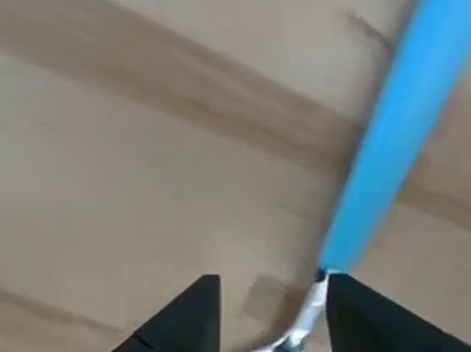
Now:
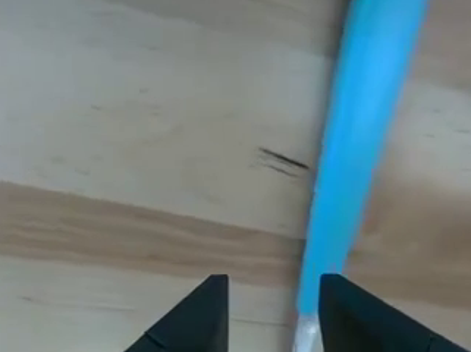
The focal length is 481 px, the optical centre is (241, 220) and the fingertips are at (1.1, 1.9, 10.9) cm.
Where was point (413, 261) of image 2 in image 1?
[467, 181]
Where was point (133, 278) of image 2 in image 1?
[167, 124]
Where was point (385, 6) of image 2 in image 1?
out of view
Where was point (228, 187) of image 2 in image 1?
[299, 44]
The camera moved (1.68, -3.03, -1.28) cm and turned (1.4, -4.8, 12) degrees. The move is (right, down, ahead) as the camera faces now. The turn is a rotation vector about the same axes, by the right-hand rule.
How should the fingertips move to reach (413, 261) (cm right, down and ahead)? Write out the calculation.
Same point in image 1: (467, 181)
Lens distortion: small
Corrected for the turn = (467, 181) rotated by (-1.4, 4.8, -12) degrees = (505, 139)
Parallax in y = 139 - 261 = -122 px
Pixels from centre = 139 - 220 = -81 px
Depth = (focal length · move down - pixels from centre · move ahead) / parallax = (481 · (-3.03) - (-81) · (-1.28)) / (-122) = (-1457.43 - 103.68) / (-122) = -1561.11 / (-122) = 12.8 cm
Right of the camera = (x - centre x) · depth / focal length = (413 - 241) · 12.8 / 481 = 4.6 cm
Down from the camera = (y - centre y) · depth / focal length = (261 - 220) · 12.8 / 481 = 1.1 cm
From the fingertips = (right, down, depth) - fingertips = (4.6, 1.1, 12.8) - (1.1, 1.9, 10.9) = (3.5, -0.8, 1.9) cm
Between the fingers? no
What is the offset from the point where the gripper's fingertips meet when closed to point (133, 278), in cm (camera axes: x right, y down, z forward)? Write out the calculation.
Same point in image 1: (167, 124)
Lens distortion: small
Corrected for the turn = (167, 124) rotated by (-1.4, 4.8, -12) degrees = (191, 150)
Parallax in y = 150 - 278 = -128 px
Pixels from centre = 150 - 220 = -70 px
Depth = (focal length · move down - pixels from centre · move ahead) / parallax = (481 · (-3.03) - (-70) · (-1.28)) / (-128) = (-1457.43 - 89.6) / (-128) = -1547.03 / (-128) = 12.1 cm
Right of the camera = (x - centre x) · depth / focal length = (133 - 241) · 12.1 / 481 = -2.7 cm
Down from the camera = (y - centre y) · depth / focal length = (278 - 220) · 12.1 / 481 = 1.5 cm
From the fingertips = (right, down, depth) - fingertips = (-2.7, 1.5, 12.1) - (1.1, 1.9, 10.9) = (-3.8, -0.4, 1.2) cm
Between the fingers? maybe
